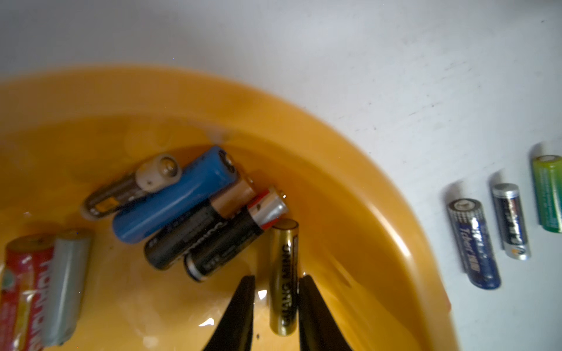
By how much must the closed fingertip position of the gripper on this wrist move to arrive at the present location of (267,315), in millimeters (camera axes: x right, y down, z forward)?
(-6, 18, 5)

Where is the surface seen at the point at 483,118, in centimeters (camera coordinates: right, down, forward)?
(10.8, -2.7, 10.4)

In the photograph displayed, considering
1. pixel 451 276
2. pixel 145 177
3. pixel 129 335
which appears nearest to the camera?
pixel 145 177

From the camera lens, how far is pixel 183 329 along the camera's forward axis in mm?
96

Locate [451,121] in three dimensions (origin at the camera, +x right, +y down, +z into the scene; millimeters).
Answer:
(89, -25, 101)

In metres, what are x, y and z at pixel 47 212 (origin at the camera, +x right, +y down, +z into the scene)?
(-0.095, 0.015, 0.081)

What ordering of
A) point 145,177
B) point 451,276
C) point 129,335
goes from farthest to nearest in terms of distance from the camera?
point 451,276 → point 129,335 → point 145,177

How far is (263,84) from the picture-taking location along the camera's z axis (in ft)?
0.285

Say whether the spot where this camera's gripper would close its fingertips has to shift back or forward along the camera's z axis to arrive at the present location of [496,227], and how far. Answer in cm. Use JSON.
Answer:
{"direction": "forward", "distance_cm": 2.1}

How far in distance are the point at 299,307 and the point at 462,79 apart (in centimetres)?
13.0

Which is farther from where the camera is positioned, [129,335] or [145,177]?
[129,335]

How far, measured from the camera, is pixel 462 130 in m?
0.103

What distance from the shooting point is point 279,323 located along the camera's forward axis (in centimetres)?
8.5

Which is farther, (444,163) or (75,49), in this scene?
(444,163)

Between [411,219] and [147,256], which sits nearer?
[147,256]

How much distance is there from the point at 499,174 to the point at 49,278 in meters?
0.222

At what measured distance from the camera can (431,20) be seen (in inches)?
3.64

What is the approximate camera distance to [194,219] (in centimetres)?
7.8

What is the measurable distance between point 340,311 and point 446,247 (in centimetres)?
7.1

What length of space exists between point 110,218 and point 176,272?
37 millimetres

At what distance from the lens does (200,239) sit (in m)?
0.081

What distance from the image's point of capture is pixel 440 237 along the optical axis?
112mm

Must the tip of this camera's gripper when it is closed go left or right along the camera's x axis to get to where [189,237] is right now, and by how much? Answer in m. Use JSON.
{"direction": "left", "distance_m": 0.036}

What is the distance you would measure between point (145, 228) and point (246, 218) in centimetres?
3.9

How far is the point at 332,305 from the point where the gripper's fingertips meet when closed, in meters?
0.034

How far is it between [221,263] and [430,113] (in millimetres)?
120

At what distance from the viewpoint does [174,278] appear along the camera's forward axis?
0.303ft
